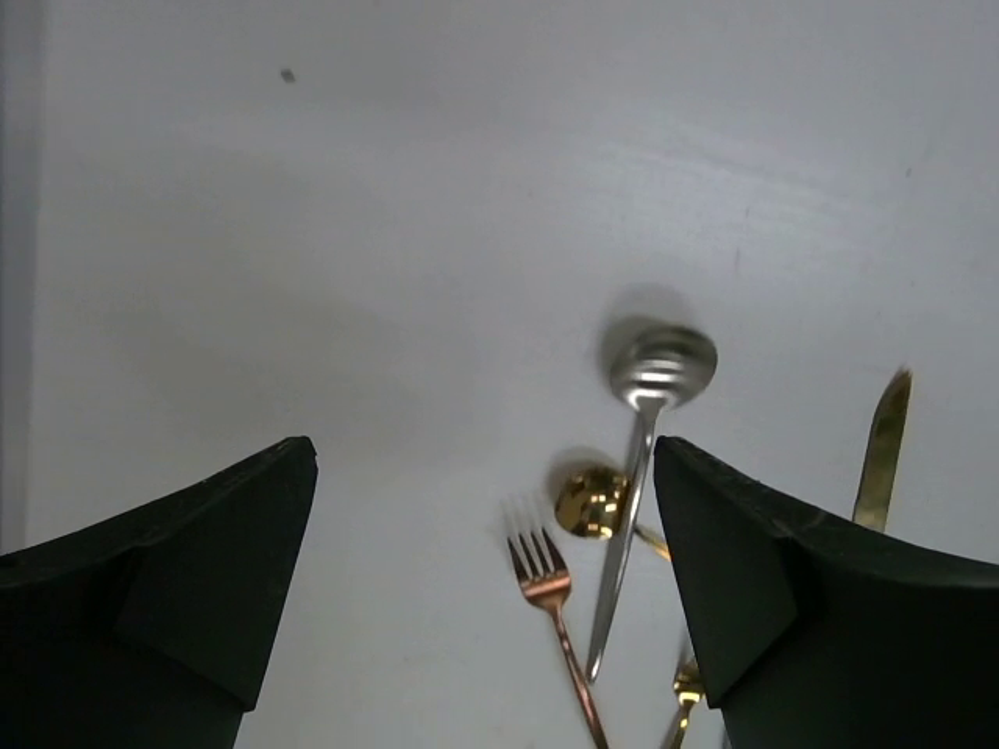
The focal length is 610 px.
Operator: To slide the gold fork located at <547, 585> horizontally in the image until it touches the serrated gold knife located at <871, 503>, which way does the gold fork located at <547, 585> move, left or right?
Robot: right
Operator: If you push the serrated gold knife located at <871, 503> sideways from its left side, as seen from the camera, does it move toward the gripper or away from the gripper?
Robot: away from the gripper
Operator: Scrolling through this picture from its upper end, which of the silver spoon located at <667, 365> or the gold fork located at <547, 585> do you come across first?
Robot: the silver spoon
